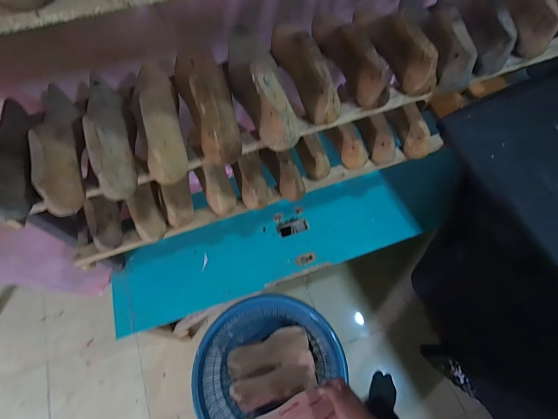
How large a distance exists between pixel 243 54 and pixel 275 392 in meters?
0.846

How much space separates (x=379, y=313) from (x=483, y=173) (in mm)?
963

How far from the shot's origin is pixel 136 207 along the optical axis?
1.949 feet

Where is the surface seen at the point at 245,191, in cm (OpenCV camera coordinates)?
(-7.1, -3.8, 62.9)

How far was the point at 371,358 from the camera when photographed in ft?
4.363

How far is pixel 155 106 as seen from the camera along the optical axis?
43.4 centimetres

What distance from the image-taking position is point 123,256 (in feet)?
2.869

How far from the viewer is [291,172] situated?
24.10 inches

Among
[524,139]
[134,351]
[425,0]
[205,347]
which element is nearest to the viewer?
[524,139]

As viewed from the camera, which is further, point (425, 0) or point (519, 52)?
point (425, 0)

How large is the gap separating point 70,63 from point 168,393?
4.210 ft

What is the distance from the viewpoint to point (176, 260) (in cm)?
87.3

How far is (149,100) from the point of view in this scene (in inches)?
16.92

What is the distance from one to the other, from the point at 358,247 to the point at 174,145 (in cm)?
62.6

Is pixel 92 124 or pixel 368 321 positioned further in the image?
pixel 368 321

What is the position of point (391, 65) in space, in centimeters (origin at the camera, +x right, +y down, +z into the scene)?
(18.7, -23.9, 49.9)

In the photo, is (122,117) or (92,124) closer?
(92,124)

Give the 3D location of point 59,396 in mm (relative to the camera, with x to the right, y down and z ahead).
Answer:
(-967, 824, 1323)

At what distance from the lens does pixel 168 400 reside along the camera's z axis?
1278 millimetres

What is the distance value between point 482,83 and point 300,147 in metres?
0.471

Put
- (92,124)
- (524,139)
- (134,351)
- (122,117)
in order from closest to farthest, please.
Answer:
1. (92,124)
2. (122,117)
3. (524,139)
4. (134,351)

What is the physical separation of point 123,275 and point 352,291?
1001 millimetres

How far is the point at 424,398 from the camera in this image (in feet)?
4.222
